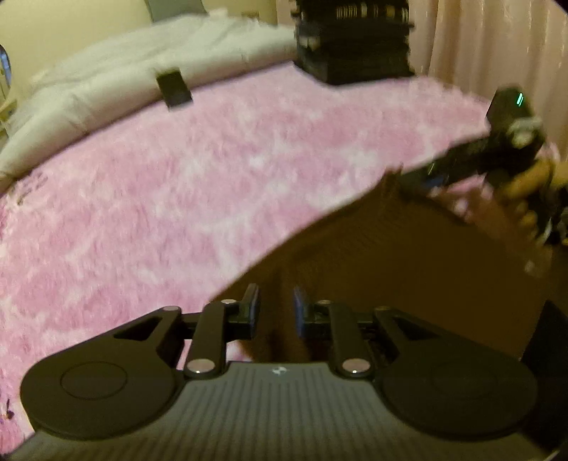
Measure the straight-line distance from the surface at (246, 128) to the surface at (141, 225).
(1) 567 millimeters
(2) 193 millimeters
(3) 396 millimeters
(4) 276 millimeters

4

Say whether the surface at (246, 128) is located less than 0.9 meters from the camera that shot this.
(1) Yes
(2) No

1

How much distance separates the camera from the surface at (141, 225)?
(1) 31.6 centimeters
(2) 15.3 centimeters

1

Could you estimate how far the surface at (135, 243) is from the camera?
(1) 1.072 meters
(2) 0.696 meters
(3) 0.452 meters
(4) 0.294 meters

4

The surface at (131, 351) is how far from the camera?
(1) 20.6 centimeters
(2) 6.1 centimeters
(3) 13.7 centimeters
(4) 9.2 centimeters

2

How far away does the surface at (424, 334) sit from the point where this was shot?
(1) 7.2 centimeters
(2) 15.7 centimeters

1

